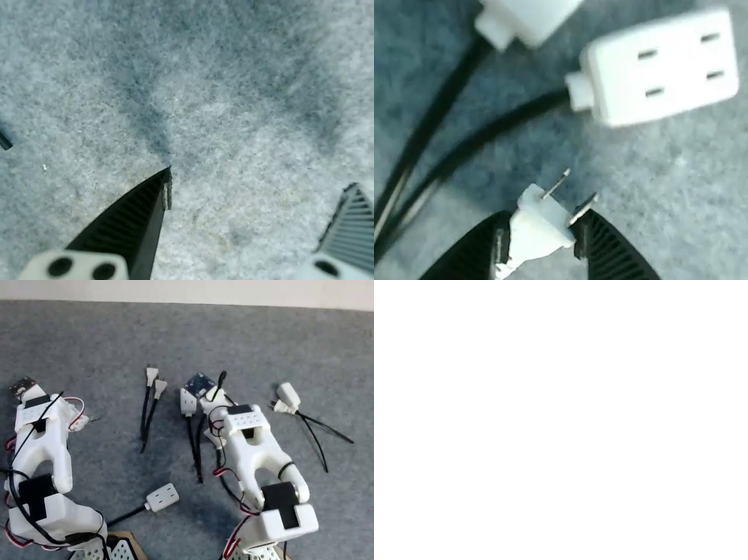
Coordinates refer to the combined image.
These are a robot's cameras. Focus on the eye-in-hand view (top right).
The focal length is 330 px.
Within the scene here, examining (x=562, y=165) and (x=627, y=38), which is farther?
(x=562, y=165)

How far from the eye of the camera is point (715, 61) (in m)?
0.113

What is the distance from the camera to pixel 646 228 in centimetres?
14.1

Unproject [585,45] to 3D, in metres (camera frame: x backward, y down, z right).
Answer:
(-0.125, -0.035, 0.009)

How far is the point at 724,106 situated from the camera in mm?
138

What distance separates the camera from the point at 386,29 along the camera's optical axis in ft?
0.372

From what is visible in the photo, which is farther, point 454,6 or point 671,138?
point 671,138

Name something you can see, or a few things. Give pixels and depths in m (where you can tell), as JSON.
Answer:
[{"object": "white two-prong plug", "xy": [533, 233], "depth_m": 0.112}, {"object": "white outlet block", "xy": [659, 65], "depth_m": 0.111}, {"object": "black cord", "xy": [422, 133]}]

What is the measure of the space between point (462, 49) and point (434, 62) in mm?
11

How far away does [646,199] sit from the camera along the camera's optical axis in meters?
0.139

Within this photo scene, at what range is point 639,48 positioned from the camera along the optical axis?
10.9cm

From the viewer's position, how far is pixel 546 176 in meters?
0.130

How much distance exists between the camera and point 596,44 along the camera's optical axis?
109 millimetres

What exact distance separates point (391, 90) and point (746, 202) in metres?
0.152

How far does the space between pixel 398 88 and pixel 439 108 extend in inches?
0.59

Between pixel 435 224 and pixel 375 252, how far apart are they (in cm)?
2.3

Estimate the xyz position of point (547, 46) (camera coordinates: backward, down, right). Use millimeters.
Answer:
(-123, -34, -5)
